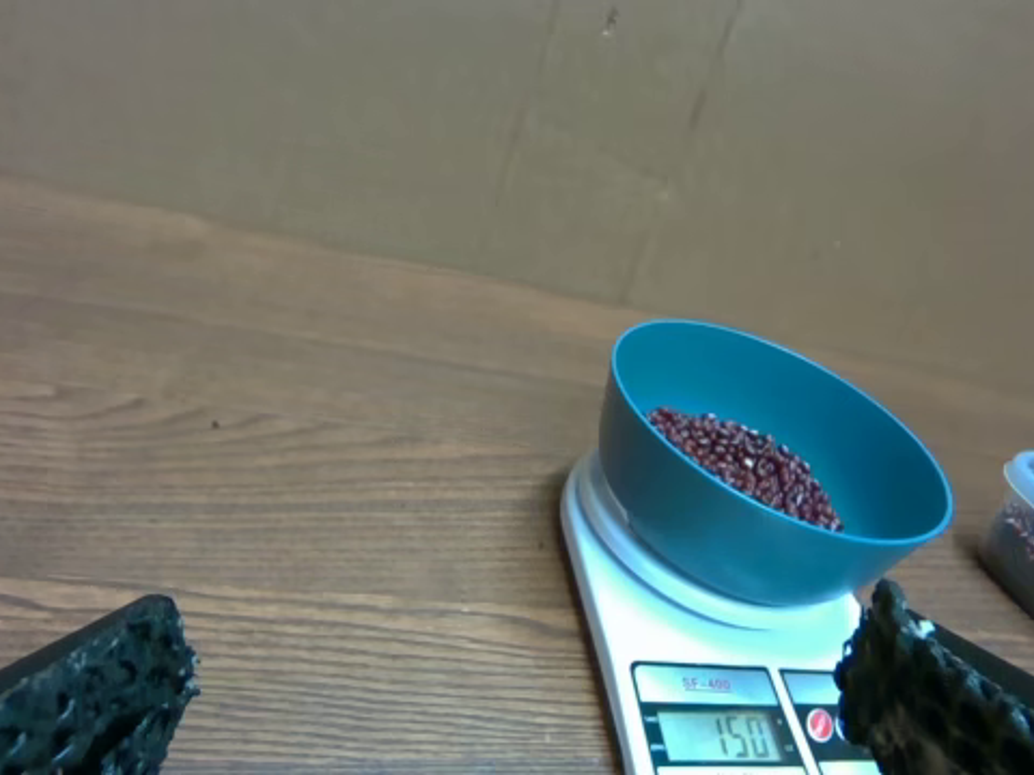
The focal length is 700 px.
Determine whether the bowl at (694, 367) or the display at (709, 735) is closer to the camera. display
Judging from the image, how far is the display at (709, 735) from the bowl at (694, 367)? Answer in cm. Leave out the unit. 20.1
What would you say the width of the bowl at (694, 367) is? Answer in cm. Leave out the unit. 13.7
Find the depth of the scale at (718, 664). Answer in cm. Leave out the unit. 30.2
